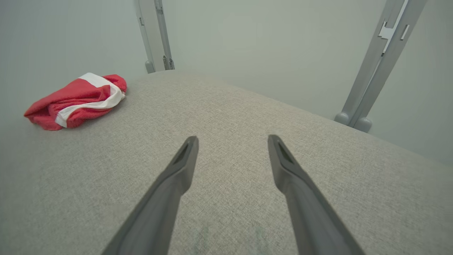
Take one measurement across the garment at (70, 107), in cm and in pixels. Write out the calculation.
Physical size ≈ 17.3 cm
Edge pixels: (40, 125), (122, 78)
Size in the image = sqrt((122 - 40)^2 + (125 - 78)^2) = 95 px
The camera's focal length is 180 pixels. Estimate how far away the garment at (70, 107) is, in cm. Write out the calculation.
Depth = focal length * physical size / size in the image = 180 * 17.3 / 95 = 32.8 cm
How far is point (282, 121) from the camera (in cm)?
29.9
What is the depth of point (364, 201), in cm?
17.6
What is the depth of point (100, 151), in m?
0.245
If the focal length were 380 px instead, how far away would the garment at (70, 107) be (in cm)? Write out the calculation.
Depth = focal length * physical size / size in the image = 380 * 17.3 / 95 = 69.2 cm
